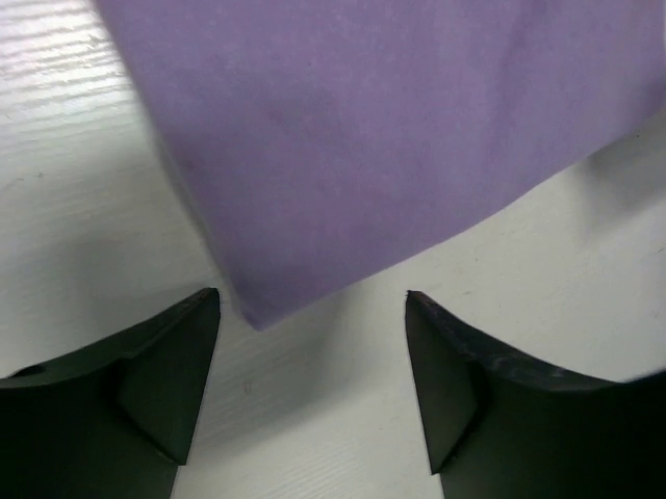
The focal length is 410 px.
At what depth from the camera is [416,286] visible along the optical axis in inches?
8.14

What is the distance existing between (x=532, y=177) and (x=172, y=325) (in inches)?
7.81

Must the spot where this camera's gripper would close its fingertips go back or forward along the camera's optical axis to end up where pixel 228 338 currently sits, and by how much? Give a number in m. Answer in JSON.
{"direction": "forward", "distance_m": 0.023}

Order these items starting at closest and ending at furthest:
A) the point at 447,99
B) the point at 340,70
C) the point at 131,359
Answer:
the point at 131,359, the point at 340,70, the point at 447,99

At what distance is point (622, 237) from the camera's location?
0.883 ft

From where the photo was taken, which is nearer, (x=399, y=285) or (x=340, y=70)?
(x=340, y=70)

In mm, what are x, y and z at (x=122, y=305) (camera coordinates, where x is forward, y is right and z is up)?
(151, -75, -19)

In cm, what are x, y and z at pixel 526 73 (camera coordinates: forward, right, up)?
(19.8, 9.8, 8.8)

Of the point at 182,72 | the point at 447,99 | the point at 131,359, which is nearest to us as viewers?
the point at 131,359

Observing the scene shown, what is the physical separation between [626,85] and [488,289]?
0.462 ft

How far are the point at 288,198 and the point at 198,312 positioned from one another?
0.062 m

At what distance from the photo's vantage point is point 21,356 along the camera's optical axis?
0.141 meters

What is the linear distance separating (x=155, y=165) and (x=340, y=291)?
0.095 m

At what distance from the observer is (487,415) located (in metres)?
0.072

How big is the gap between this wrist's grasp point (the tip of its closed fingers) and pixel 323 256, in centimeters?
3.5

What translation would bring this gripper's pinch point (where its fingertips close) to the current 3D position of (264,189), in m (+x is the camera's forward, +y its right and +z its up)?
(0.012, -0.018, 0.042)

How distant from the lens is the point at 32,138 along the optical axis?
126 millimetres

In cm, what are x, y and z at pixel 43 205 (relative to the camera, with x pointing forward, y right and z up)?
(13.2, -9.2, 1.6)

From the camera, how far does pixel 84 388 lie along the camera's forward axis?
70mm

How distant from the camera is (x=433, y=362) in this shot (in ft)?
0.359

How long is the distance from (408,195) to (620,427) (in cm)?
15.3

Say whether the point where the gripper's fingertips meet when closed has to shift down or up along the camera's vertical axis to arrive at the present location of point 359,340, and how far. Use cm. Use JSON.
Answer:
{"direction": "down", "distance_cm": 2.6}

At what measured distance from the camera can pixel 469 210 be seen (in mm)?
207

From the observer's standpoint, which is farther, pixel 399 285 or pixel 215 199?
pixel 399 285

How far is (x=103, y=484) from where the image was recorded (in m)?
0.079

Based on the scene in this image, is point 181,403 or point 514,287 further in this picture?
point 514,287

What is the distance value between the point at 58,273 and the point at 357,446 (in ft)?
0.552
